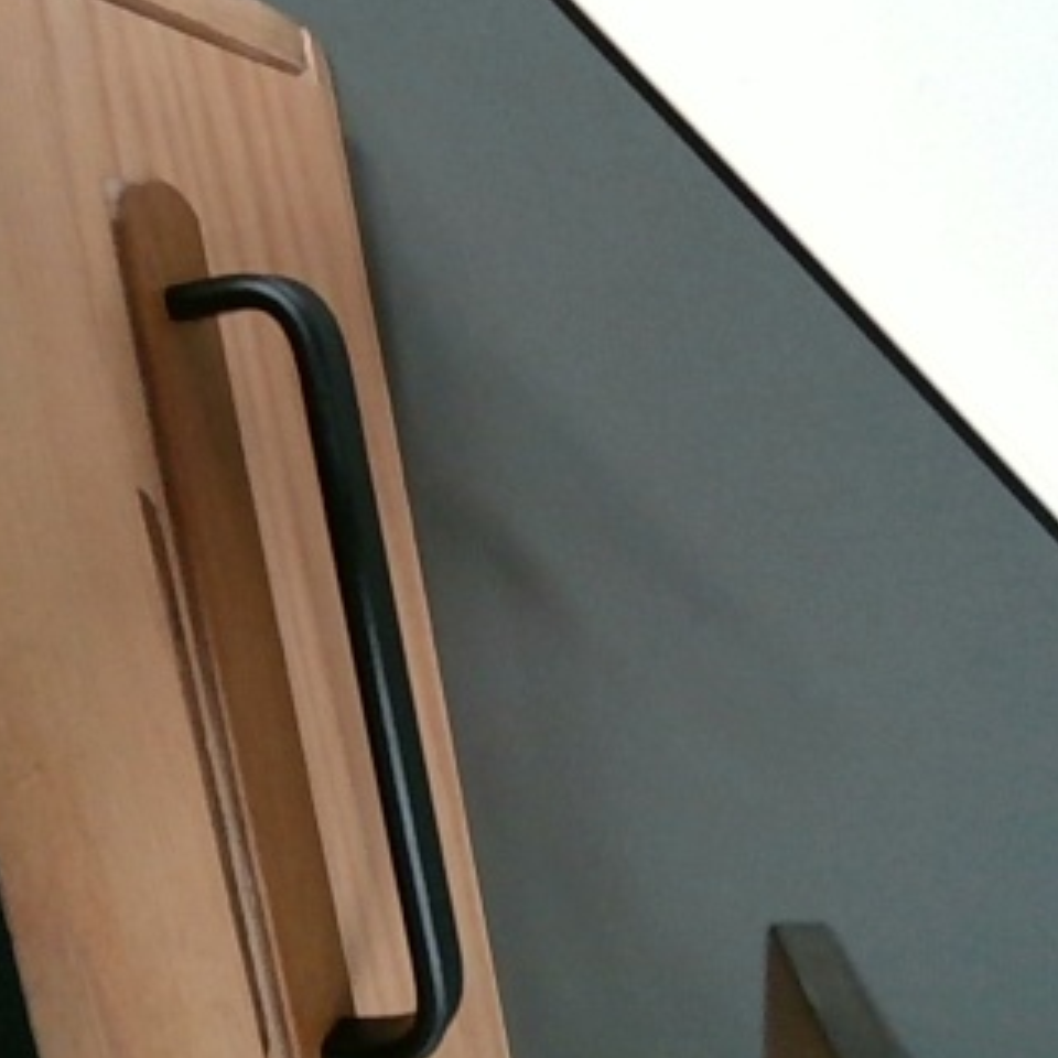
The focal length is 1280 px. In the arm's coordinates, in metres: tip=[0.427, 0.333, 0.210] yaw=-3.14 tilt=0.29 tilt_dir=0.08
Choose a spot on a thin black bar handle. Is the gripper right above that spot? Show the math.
Thin black bar handle: pixel (365, 1039)
Going straight down, the gripper lands at: (650, 577)
Offset right in the picture ≈ -0.041 m
Offset up in the picture ≈ -0.074 m
Picture right, in the arm's axes = (cos(yaw), sin(yaw)) = (cos(-3.14), sin(-3.14)) = (-1.000, -0.002)
Picture up, in the arm's axes = (-sin(yaw), cos(yaw)) = (0.002, -1.000)
Move = offset right × picture right + offset up × picture up = -0.041 × (-1.000, -0.002) + (-0.074) × (0.002, -1.000) = (0.041, 0.074) m
New position = tip + move = (0.427, 0.333) + (0.041, 0.074) = (0.468, 0.407) m
Distance to move = √(0.041² + 0.074²) = 0.085 m
Lined up (within 0.02 m)? 0.085 ≥ 0.02, so no
